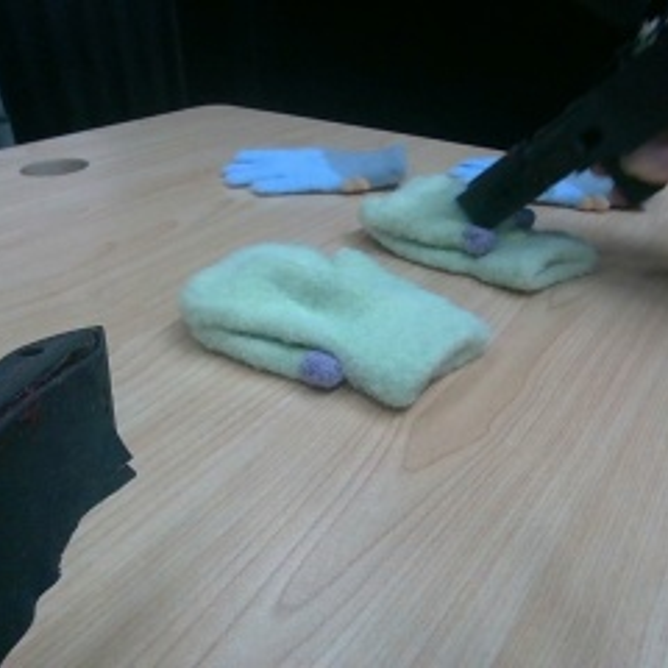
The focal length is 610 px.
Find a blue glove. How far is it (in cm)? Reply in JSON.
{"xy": [276, 171], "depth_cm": 42.9}
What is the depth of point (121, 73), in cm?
155.2
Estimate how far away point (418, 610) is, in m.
0.148
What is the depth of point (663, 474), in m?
0.188
